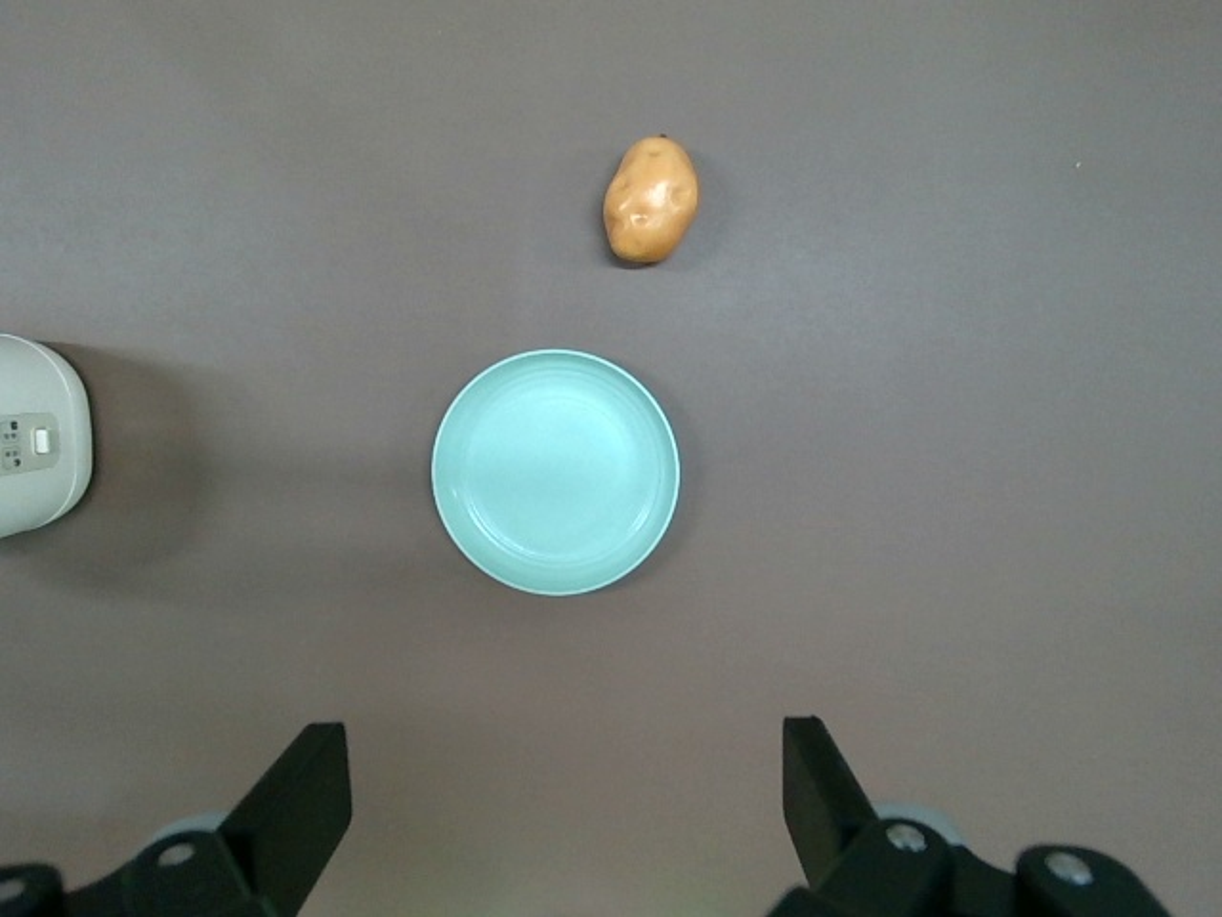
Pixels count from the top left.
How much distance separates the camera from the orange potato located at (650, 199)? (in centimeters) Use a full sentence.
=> In camera coordinates, the orange potato located at (650, 199) has a depth of 52.9 cm.
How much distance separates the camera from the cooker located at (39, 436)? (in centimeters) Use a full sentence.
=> In camera coordinates, the cooker located at (39, 436) has a depth of 54.6 cm.
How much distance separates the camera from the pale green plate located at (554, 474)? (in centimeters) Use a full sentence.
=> In camera coordinates, the pale green plate located at (554, 474) has a depth of 60.0 cm.
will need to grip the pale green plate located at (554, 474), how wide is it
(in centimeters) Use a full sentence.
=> The pale green plate located at (554, 474) has a width of 19.9 cm.
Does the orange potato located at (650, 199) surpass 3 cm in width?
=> yes
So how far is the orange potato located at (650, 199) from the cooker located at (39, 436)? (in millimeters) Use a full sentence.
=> As the crow flies, the orange potato located at (650, 199) to the cooker located at (39, 436) is 488 mm.
